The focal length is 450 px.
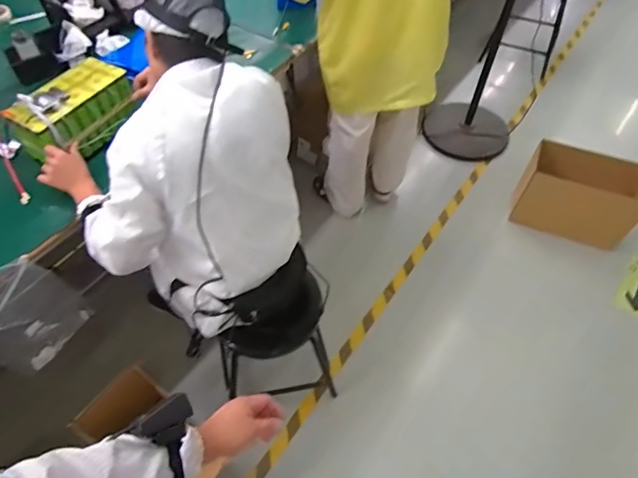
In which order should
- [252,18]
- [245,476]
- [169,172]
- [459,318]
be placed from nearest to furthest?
[169,172]
[245,476]
[252,18]
[459,318]

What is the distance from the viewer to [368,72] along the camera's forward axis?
1393 mm

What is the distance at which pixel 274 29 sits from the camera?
1.518m

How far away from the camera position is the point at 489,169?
2025 mm

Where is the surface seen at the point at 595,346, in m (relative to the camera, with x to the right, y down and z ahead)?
(0.966, 0.376, 1.634)

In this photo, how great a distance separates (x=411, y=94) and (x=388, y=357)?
902mm

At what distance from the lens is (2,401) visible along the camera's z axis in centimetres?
148.2

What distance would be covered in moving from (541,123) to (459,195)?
530 mm

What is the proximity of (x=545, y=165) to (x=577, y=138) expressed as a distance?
784 mm

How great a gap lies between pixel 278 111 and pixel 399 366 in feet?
3.395

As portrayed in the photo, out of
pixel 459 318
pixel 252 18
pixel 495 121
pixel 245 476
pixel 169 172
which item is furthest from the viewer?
pixel 495 121

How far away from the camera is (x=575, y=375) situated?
1.597 m

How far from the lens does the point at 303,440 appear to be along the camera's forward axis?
4.645 feet

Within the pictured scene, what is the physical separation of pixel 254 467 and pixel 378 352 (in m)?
0.562

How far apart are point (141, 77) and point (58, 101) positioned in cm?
21.7

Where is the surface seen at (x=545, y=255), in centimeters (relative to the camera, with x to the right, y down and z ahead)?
(87.4, 6.4, 179.3)

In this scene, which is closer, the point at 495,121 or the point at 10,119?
the point at 10,119

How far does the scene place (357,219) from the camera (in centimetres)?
196.9

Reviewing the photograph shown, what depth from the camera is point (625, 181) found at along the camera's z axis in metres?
1.659

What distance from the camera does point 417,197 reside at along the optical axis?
2.388 metres

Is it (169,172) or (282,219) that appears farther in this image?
(282,219)

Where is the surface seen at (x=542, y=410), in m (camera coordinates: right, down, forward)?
(0.748, 0.575, 1.553)

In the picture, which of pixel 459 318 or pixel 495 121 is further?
pixel 495 121
